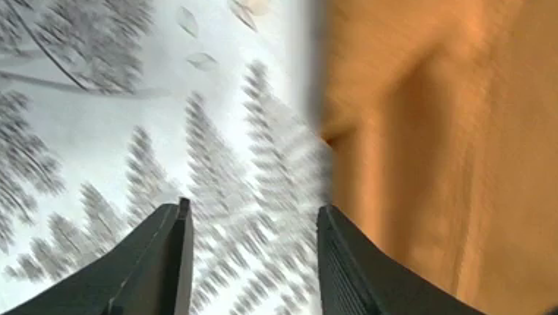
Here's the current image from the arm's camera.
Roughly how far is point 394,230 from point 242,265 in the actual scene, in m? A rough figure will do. Estimated: 0.05 meters.
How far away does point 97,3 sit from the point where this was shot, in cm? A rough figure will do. I'd estimate 15 centimeters.
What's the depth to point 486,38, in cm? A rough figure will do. Depth: 21 centimeters.
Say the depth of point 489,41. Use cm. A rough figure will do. Roughly 21 centimeters from the viewpoint.
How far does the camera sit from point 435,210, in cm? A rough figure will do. Close to 23 centimeters.
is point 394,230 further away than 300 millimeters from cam no
